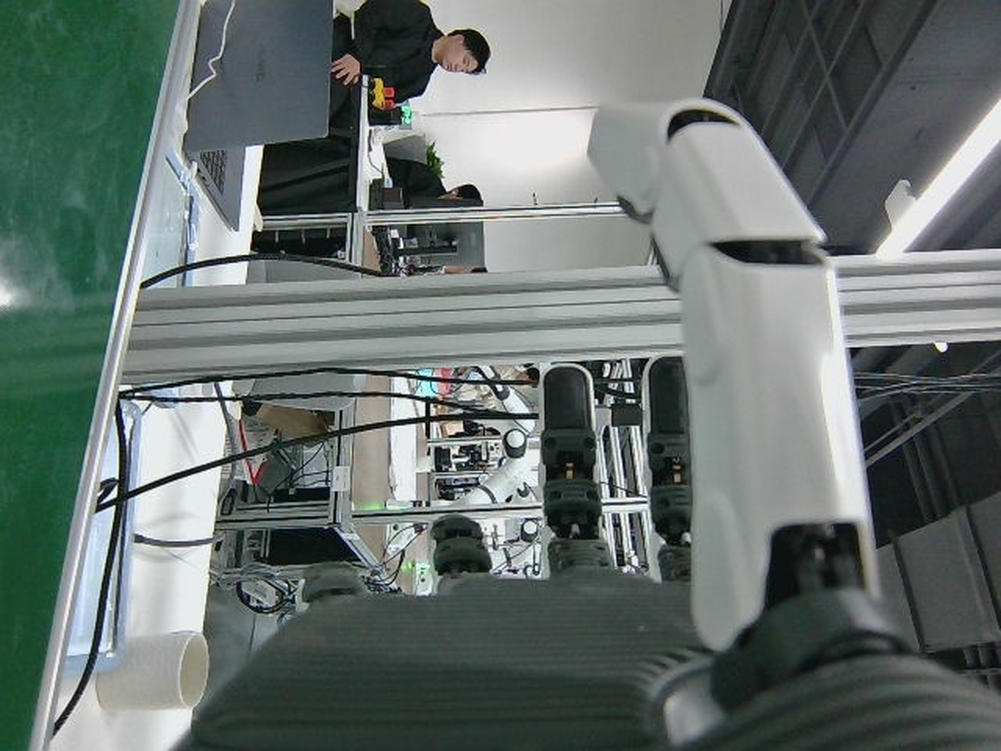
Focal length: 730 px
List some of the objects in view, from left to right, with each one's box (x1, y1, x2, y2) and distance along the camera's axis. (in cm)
1. white paper roll: [95, 632, 208, 710]; 80.5 cm
2. gray laptop: [183, 0, 333, 230]; 112.2 cm

